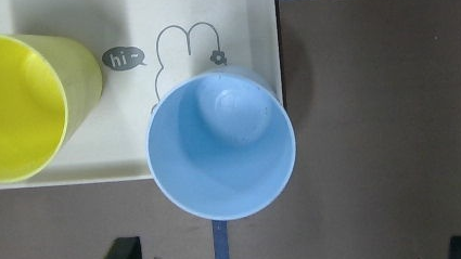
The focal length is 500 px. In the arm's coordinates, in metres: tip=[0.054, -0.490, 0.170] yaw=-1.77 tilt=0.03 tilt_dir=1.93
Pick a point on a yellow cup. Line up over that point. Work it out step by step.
Yellow cup: pixel (5, 96)
Spot straight below the gripper: (290, 153)
Gap right in the image ≈ -0.175 m
Gap up in the image ≈ 0.024 m
Image right, in the arm's axes = (cos(yaw), sin(yaw)) = (cos(-1.77), sin(-1.77)) = (-0.198, -0.980)
Image up, in the arm's axes = (-sin(yaw), cos(yaw)) = (0.980, -0.198)
Move = gap right × image right + gap up × image up = -0.175 × (-0.198, -0.980) + 0.024 × (0.980, -0.198) = (0.058, 0.167) m
Target = tip + move = (0.054, -0.490) + (0.058, 0.167) = (0.112, -0.323) m
Length of the move = √(0.058² + 0.167²) = 0.177 m
Lined up already (within 0.02 m)? 0.177 ≥ 0.02, so no
